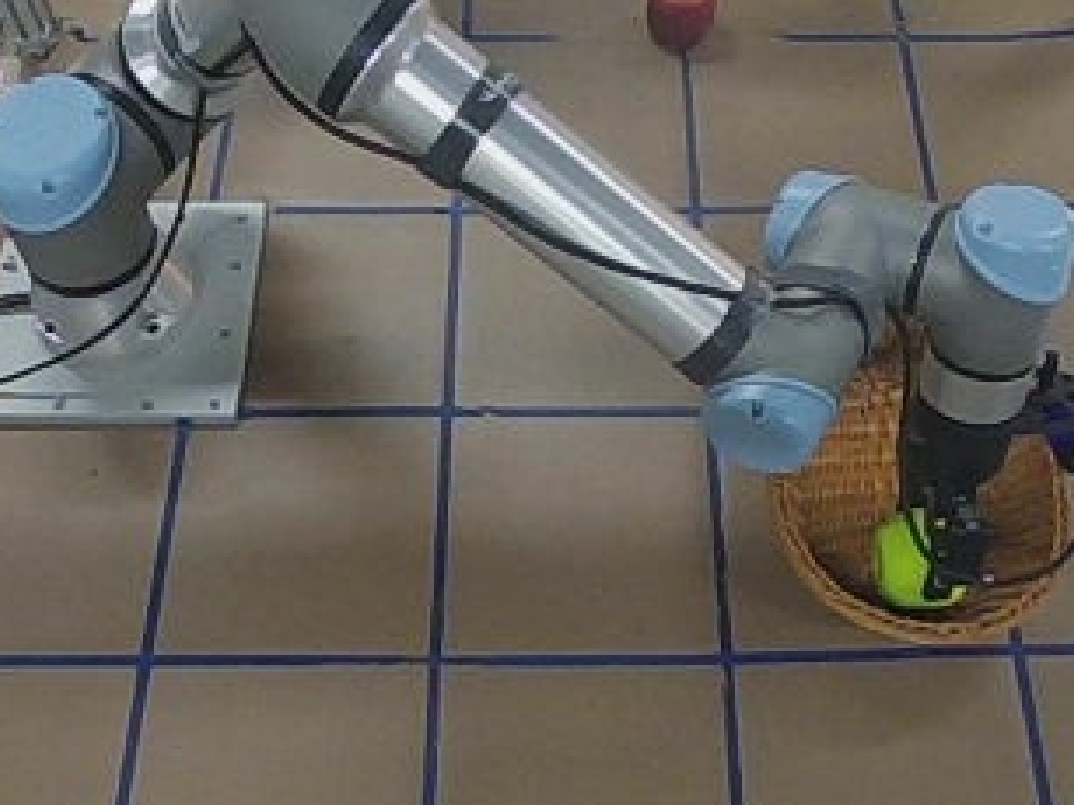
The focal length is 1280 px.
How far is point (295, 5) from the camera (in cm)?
71.7
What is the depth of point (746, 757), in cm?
102.2
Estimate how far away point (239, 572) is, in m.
1.11
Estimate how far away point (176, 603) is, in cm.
109.0
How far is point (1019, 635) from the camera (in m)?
1.06
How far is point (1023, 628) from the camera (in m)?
1.06
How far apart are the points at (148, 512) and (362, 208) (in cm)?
38.4
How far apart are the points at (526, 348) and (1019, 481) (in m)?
0.46
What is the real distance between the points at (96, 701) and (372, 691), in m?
0.23
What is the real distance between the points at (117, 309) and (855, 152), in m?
0.75
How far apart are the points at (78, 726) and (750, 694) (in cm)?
54.6
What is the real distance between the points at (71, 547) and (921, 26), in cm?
104.9
